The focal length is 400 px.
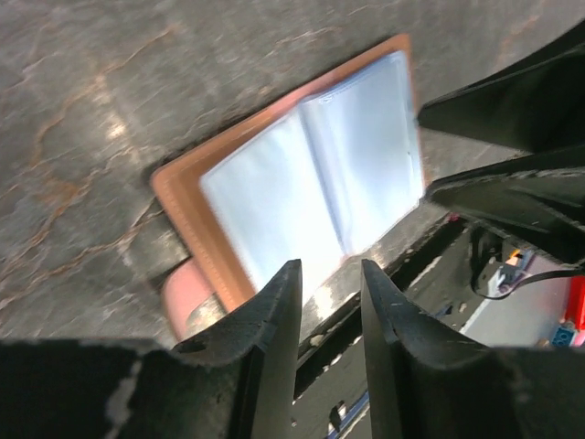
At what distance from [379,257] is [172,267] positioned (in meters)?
0.145

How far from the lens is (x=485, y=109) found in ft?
0.655

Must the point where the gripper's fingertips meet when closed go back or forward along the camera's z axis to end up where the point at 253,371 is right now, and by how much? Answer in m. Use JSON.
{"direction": "back", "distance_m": 0.088}

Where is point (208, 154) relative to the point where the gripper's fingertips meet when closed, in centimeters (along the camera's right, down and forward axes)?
(-4.7, -4.5, 1.2)

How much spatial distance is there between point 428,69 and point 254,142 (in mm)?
142

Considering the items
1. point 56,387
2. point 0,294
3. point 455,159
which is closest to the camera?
point 56,387

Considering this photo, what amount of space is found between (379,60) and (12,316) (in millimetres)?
187

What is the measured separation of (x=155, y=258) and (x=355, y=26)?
145mm

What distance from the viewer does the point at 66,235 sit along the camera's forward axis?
14.0 cm

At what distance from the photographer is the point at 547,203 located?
0.163m

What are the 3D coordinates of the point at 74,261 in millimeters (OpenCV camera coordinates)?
(-74, 14, 144)

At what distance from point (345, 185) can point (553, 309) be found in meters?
0.649

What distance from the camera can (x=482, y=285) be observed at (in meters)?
0.379

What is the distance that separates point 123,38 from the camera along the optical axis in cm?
13.5

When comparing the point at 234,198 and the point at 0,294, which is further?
the point at 234,198

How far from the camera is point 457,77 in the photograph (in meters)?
0.268

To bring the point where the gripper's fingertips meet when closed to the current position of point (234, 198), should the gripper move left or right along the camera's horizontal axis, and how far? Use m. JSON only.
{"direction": "left", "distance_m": 0.039}

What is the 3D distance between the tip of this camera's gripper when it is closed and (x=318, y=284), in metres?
0.081

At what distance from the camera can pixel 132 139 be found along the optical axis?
5.72 inches

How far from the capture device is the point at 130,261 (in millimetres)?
157

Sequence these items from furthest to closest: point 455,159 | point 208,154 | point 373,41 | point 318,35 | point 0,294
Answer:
point 455,159
point 373,41
point 318,35
point 208,154
point 0,294

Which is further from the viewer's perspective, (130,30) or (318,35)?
(318,35)

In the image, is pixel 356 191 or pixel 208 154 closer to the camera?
pixel 208 154

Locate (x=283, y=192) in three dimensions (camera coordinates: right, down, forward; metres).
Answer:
(-0.003, -0.012, 0.181)

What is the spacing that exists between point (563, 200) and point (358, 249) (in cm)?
11.0

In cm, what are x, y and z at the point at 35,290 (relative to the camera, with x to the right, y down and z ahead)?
(-8.4, 2.3, 13.9)

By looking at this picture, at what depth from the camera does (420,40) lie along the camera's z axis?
0.760ft
